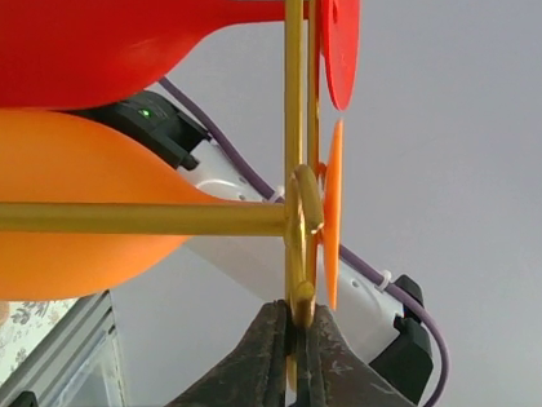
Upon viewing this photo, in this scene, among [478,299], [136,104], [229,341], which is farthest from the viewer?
[229,341]

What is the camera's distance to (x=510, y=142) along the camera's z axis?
63.7cm

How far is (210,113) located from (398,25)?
24.0 centimetres

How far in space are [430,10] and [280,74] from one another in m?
0.18

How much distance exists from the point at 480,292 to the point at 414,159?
0.670ft

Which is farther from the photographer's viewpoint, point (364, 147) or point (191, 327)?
point (191, 327)

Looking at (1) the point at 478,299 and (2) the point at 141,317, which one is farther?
(2) the point at 141,317

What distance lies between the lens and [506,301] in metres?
0.71

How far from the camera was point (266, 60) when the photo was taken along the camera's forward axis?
65.5 centimetres

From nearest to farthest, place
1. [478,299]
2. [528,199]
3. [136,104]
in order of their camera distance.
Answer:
[136,104] < [528,199] < [478,299]

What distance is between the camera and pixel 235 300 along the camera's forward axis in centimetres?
78.5

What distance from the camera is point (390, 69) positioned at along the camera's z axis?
63.3 centimetres

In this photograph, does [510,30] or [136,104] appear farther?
[510,30]

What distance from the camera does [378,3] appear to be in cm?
61.2

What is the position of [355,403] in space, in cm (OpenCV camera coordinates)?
(1.2, 2.8, 7.6)

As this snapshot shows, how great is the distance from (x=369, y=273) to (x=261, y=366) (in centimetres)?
30.4

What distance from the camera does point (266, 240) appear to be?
35.3 centimetres

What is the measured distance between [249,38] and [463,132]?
0.27 m

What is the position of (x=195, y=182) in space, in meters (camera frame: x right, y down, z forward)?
(-0.045, -0.012, 0.339)

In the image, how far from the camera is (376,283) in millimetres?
385

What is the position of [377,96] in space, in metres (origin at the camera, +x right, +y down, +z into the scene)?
(0.124, -0.123, 0.646)

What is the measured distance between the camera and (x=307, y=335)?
11.2 cm
